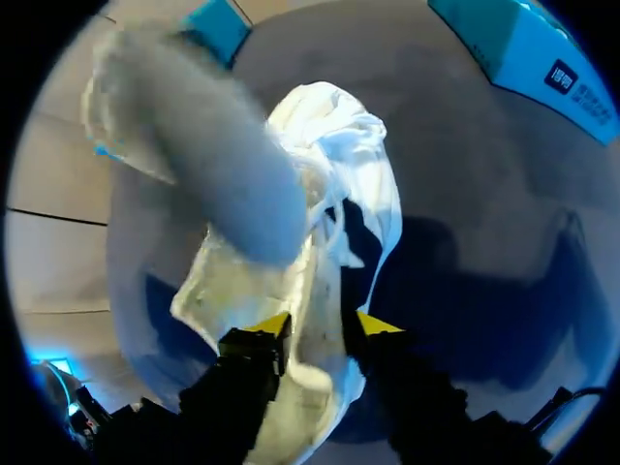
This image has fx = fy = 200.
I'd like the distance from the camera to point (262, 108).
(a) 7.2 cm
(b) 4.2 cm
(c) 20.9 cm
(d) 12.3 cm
c
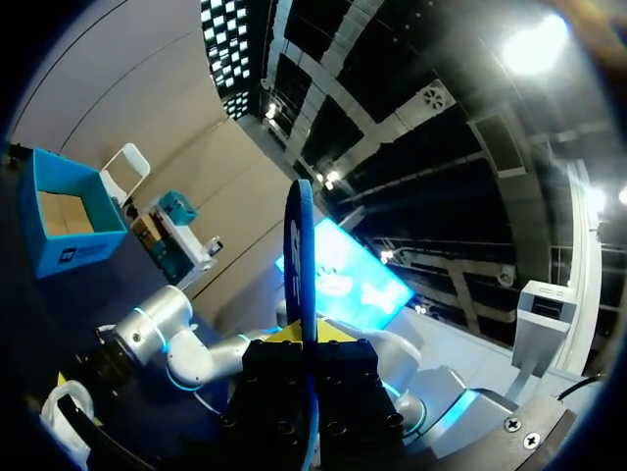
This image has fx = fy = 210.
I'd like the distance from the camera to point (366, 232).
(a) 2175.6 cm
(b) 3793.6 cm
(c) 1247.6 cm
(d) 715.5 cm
d
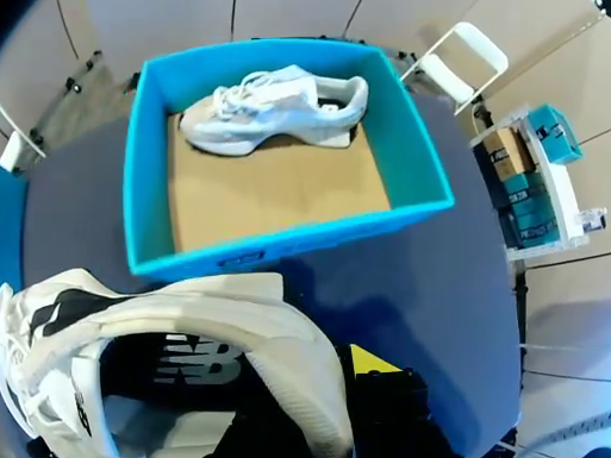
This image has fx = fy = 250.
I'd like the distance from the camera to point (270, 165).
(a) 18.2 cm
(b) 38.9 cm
b
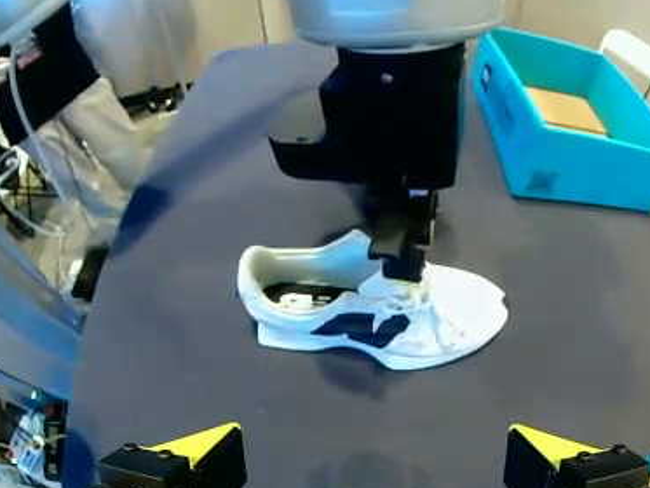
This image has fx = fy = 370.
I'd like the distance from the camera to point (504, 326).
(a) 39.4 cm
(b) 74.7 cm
a
